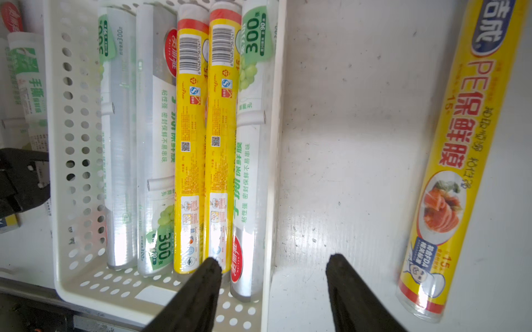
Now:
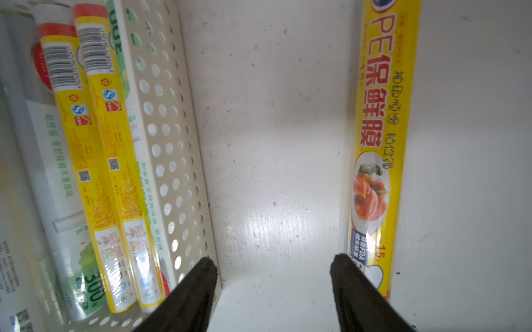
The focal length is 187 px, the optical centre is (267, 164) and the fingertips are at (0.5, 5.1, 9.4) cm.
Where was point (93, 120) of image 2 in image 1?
[202, 102]
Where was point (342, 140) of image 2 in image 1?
[414, 158]
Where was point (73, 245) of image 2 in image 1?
[157, 204]
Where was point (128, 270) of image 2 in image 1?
[198, 237]
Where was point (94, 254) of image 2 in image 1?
[173, 216]
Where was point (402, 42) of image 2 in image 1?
[496, 84]
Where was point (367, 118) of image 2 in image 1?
[451, 141]
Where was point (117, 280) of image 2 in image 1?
[187, 243]
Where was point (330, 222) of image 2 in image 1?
[388, 230]
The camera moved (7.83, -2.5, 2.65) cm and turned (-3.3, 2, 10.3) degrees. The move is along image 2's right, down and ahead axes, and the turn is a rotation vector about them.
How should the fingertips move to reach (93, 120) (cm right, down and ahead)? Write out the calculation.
Match in image 1: (202, 102)
Lens distortion: small
Without the rotation = (202, 102) rotated by (3.3, -2, -10.3) degrees = (182, 103)
Disparity in x = 182 − 93 = 89 px
Pixels from centre = 182 − 267 = -85 px
Depth = (focal length × move right − pixels from centre × move ahead) / disparity = (187 × 7.83 − (-85) × 2.65) / 89 = (1464.21 − (-225.25)) / 89 = 1689.46 / 89 = 19.0 cm
Right of the camera ≈ -17.8 cm
Down from the camera ≈ -4.1 cm
From the fingertips = (right, down, depth) − fingertips = (-17.8, -4.1, 19.0) − (0.5, 5.1, 9.4) = (-18.3, -9.2, 9.6) cm
Would the fingertips close on that exact spot? no
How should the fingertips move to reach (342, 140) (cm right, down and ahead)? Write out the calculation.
Match in image 1: (414, 158)
Lens distortion: small
Without the rotation = (414, 158) rotated by (3.3, -2, -10.3) degrees = (400, 122)
Disparity in x = 400 − 342 = 58 px
Pixels from centre = 400 − 267 = 133 px
Depth = (focal length × move right − pixels from centre × move ahead) / disparity = (187 × 7.83 − 133 × 2.65) / 58 = (1464.21 − 352.45) / 58 = 1111.76 / 58 = 19.2 cm
Right of the camera ≈ 7.7 cm
Down from the camera ≈ -2.2 cm
From the fingertips = (right, down, depth) − fingertips = (7.7, -2.2, 19.2) − (0.5, 5.1, 9.4) = (7.2, -7.3, 9.8) cm
Would the fingertips close on that exact spot? no
